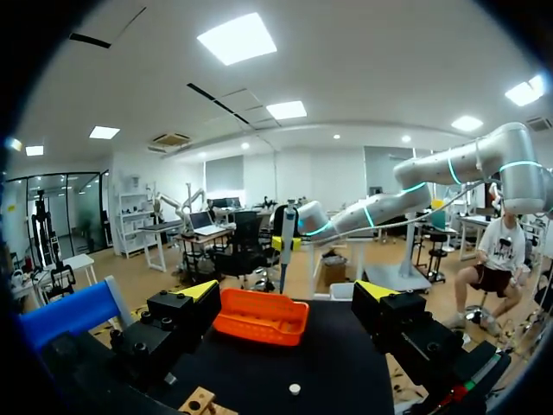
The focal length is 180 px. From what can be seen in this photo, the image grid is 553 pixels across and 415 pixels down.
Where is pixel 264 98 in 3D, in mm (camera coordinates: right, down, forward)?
(-297, -1758, 2313)

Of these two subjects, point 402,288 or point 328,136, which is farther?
point 328,136

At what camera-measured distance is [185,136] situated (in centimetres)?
337.8

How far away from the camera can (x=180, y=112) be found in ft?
7.483

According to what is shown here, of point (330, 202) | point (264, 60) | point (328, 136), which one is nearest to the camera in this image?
point (264, 60)

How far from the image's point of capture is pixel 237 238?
1.850 metres

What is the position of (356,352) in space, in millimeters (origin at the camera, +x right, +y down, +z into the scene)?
(188, 357, 356)

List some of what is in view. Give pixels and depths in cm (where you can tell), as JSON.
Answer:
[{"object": "small white stopper", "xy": [295, 390]}, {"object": "orange bin", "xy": [259, 319], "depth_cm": 54.4}, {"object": "black table", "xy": [336, 364], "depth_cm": 32.8}, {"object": "pipette", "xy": [286, 226], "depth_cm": 38.9}]

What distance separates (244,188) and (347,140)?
3.424 meters

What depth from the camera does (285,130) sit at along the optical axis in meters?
3.525

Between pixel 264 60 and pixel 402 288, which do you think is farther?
pixel 402 288

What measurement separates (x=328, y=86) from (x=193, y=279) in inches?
127.03

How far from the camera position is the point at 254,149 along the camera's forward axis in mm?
4993

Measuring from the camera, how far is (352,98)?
2.250 metres

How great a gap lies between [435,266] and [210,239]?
3.079 meters

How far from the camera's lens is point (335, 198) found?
195.65 inches

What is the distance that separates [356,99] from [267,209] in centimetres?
329.4

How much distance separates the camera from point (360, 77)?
165.0cm
